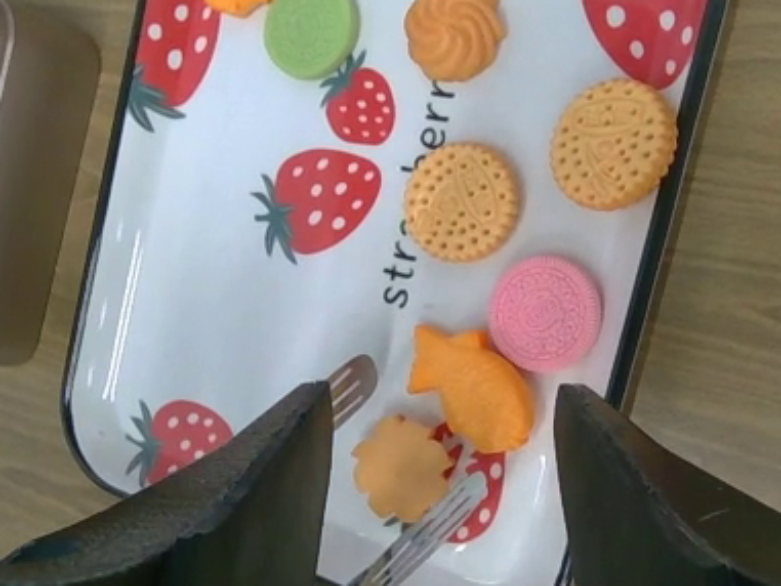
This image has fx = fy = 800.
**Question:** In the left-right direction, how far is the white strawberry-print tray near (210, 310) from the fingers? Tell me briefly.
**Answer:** Roughly 10.6 centimetres left.

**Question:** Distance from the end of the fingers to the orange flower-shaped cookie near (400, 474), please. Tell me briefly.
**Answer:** About 17.6 centimetres straight-line.

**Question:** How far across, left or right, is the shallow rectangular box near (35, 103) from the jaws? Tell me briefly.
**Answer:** Roughly 19.1 centimetres left for the shallow rectangular box near (35, 103).

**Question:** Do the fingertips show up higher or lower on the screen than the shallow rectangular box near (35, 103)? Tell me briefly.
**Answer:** In the frame, the fingertips appear lower than the shallow rectangular box near (35, 103).

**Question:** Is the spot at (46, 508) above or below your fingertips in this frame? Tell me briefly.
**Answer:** The spot at (46, 508) appears below the fingertips in the frame.

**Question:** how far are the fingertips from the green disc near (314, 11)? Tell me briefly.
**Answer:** Roughly 25.6 centimetres.

